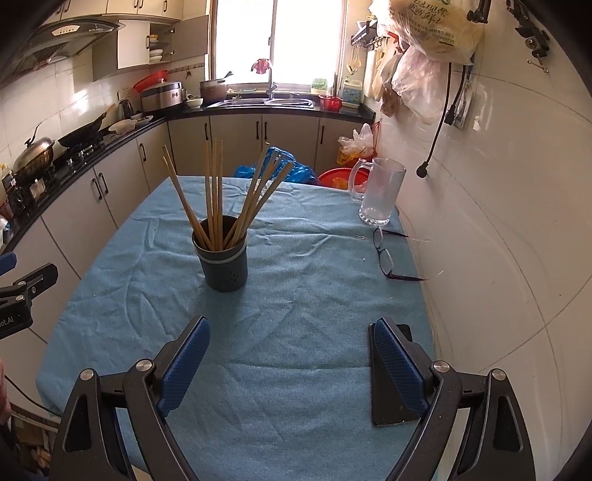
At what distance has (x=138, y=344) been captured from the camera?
27.4cm

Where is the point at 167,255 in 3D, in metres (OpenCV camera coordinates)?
(-0.249, 0.000, 0.404)

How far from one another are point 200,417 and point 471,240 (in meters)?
0.59

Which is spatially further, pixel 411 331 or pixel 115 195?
pixel 115 195

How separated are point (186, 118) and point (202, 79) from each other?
23.67 inches

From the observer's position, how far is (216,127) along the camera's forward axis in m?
1.30

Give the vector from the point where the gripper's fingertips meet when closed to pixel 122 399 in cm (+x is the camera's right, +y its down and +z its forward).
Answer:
(-6.5, 1.8, -7.5)

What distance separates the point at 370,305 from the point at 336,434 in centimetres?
21.8

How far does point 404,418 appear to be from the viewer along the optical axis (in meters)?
0.22

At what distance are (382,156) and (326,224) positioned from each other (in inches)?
31.06

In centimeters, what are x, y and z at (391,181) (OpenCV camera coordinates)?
(21.0, -15.7, 43.2)

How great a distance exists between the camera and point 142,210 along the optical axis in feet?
1.64

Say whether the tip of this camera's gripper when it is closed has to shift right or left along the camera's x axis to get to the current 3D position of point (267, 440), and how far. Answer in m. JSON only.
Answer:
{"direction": "left", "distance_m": 0.031}

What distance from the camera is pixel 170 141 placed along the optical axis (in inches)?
54.02

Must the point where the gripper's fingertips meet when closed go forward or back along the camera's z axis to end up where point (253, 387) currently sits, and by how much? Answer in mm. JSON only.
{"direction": "forward", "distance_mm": 129}

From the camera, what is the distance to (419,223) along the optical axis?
2.126 ft

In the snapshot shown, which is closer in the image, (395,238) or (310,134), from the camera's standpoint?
(395,238)

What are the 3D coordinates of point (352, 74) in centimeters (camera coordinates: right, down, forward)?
(44.9, -135.3, 125.3)

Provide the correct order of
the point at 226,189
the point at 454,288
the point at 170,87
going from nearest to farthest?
1. the point at 454,288
2. the point at 226,189
3. the point at 170,87

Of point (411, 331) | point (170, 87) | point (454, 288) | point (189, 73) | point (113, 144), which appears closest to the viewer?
point (411, 331)

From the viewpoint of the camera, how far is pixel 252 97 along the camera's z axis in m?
1.54

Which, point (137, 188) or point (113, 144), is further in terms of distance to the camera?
point (137, 188)

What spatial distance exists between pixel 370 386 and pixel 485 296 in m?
0.30

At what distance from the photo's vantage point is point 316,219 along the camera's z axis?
516 millimetres

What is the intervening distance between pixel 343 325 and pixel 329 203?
0.33 metres

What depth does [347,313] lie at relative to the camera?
350 millimetres

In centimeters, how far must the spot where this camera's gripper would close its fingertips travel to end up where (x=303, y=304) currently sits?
23.2
